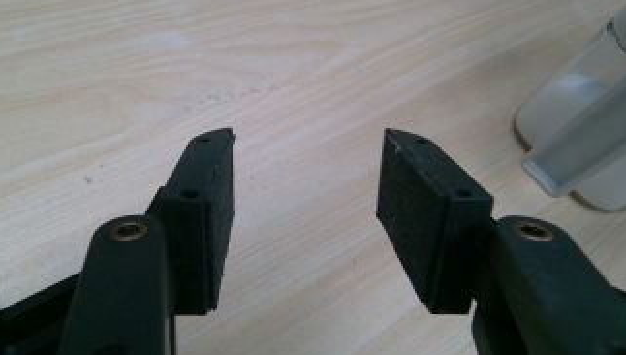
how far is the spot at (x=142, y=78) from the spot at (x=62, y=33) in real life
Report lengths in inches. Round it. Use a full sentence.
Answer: The distance separating the spot at (x=62, y=33) and the spot at (x=142, y=78) is roughly 2in.
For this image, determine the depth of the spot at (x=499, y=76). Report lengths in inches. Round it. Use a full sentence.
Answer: The depth at the spot at (x=499, y=76) is 10in.
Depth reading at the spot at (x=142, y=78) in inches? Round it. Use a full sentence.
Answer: Along the camera's viewing axis, the spot at (x=142, y=78) is 7in out.
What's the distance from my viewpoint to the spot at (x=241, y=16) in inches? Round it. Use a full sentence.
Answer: The distance from the camera to the spot at (x=241, y=16) is 9in.
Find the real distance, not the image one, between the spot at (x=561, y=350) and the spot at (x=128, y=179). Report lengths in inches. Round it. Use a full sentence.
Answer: The spot at (x=128, y=179) lies at a distance from the spot at (x=561, y=350) of about 6in.
